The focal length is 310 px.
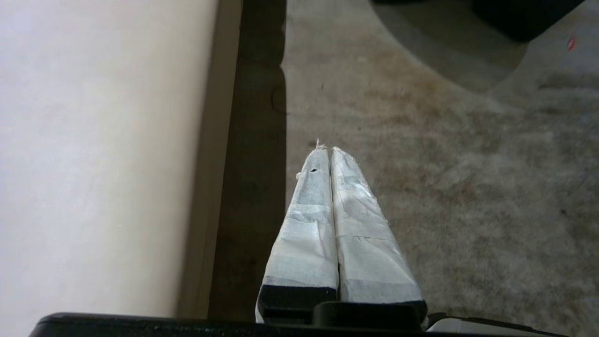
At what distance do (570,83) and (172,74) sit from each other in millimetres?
1229

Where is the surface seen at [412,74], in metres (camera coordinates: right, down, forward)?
(0.345, -0.312, 0.928)

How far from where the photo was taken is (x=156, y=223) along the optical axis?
26.2 cm

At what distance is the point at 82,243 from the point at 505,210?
34.76 inches

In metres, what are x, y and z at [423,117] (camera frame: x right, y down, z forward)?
(0.355, -0.169, 0.867)

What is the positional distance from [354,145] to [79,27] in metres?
0.625

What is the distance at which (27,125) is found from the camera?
0.883ft

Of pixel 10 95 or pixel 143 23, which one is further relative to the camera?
pixel 143 23

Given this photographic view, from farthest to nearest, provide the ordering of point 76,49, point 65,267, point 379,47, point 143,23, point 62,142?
point 379,47, point 143,23, point 76,49, point 62,142, point 65,267

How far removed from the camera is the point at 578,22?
3.638 feet

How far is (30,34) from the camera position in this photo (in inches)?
12.09

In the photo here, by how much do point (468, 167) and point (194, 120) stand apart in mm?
757

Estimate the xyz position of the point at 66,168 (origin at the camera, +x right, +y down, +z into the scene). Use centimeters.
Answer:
(-20.2, -0.7, 26.1)

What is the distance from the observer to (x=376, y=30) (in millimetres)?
990

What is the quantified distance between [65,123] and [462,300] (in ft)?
2.554

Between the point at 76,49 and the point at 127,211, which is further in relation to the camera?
the point at 76,49

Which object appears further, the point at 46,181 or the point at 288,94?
the point at 288,94

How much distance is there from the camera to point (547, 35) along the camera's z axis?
106.4 centimetres

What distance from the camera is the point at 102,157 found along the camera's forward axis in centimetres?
27.0

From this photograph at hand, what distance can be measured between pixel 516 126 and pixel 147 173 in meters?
1.001

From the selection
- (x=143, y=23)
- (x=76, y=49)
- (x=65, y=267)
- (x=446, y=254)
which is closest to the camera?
(x=65, y=267)

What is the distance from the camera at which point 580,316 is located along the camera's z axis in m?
0.688

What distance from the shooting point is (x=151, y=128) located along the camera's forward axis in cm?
28.9
